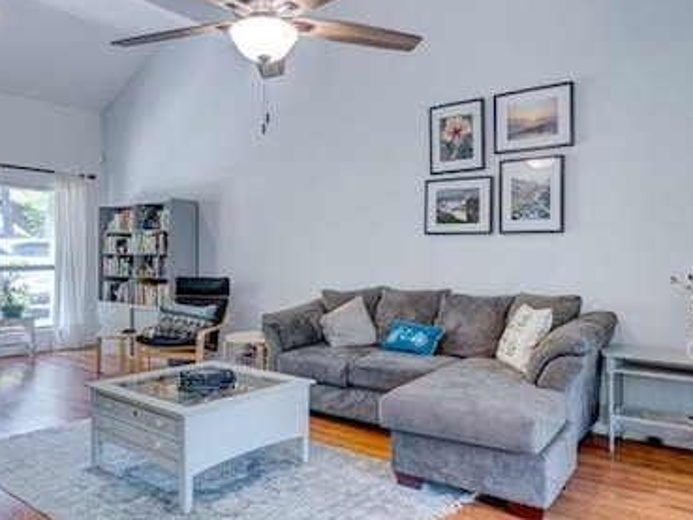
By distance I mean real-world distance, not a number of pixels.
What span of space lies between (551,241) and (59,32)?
5.16 meters

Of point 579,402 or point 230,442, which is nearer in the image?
point 230,442

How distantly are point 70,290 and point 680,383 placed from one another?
20.6ft

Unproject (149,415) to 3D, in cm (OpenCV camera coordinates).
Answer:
(-95, 75, 269)

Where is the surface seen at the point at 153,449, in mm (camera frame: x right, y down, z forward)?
(-928, 905, 2667)

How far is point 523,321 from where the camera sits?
366cm

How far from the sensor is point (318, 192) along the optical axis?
205 inches

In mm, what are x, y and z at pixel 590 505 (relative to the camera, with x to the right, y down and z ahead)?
(1151, 1171, 2799)

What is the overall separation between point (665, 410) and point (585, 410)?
63 cm

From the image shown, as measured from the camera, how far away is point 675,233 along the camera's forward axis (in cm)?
365

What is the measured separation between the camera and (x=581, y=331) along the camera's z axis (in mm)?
3143

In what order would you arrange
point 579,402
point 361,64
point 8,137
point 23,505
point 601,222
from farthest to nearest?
point 8,137
point 361,64
point 601,222
point 579,402
point 23,505

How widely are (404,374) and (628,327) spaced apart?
147 centimetres

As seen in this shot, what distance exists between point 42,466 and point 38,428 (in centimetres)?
76

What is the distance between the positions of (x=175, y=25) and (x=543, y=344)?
461 cm

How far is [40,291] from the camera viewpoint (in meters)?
6.74

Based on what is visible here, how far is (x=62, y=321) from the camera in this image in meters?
6.70

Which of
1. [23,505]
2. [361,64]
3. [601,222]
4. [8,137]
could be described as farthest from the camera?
[8,137]

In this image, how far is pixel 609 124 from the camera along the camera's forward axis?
3.86 metres

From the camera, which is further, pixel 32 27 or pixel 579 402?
pixel 32 27

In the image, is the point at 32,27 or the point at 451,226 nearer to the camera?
the point at 451,226

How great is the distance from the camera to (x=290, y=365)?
412 centimetres

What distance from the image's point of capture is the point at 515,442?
2.57 meters
